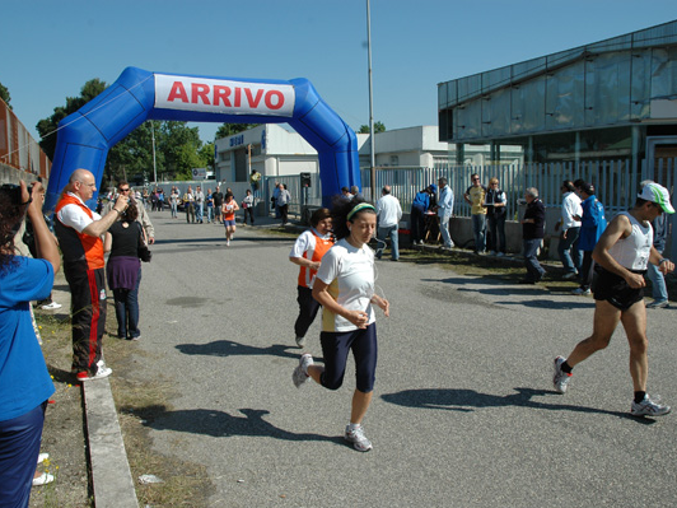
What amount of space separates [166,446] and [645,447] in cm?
330

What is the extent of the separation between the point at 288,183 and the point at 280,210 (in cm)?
398

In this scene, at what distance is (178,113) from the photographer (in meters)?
15.6

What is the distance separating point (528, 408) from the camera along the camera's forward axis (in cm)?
481

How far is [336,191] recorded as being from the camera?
17.8 meters

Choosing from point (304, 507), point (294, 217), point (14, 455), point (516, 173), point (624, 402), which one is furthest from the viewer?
point (294, 217)

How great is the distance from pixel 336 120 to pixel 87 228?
1293 cm

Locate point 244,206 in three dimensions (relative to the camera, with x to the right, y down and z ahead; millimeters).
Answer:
(-4077, -2057, 26426)

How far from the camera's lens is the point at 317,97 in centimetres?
1697

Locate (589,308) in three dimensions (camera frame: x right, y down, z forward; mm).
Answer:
(3538, 769, 8486)

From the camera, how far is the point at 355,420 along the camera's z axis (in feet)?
13.6

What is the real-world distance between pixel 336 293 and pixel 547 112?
2042 cm

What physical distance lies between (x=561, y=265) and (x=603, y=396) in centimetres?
722

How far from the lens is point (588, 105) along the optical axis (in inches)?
810

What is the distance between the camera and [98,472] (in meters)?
3.73

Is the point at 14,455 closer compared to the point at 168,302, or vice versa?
the point at 14,455

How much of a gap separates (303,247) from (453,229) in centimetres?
1060

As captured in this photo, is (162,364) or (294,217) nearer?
(162,364)

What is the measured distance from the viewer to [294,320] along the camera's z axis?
26.5 feet

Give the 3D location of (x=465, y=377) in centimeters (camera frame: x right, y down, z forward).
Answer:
(117, 114, 558)

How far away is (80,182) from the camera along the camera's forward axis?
17.6ft

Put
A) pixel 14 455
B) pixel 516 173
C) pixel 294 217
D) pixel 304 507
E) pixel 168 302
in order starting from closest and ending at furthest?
1. pixel 14 455
2. pixel 304 507
3. pixel 168 302
4. pixel 516 173
5. pixel 294 217

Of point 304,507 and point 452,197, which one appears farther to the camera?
point 452,197
